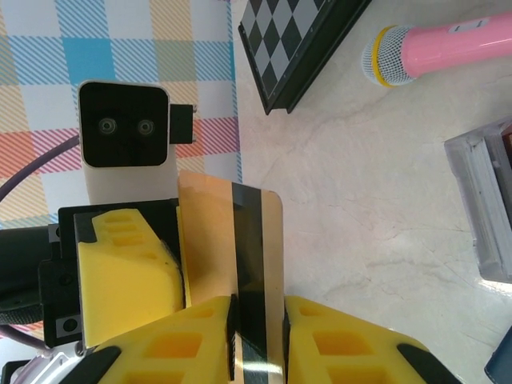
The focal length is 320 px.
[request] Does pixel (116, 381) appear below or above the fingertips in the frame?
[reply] Below.
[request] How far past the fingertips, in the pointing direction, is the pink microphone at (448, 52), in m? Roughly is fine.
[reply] 0.19 m.
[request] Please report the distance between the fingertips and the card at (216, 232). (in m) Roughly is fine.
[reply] 0.03 m.
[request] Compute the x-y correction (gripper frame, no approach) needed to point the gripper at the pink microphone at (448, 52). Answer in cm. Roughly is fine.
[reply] Right: 14 cm; up: 6 cm.
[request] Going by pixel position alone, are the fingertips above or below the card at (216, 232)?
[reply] Below.
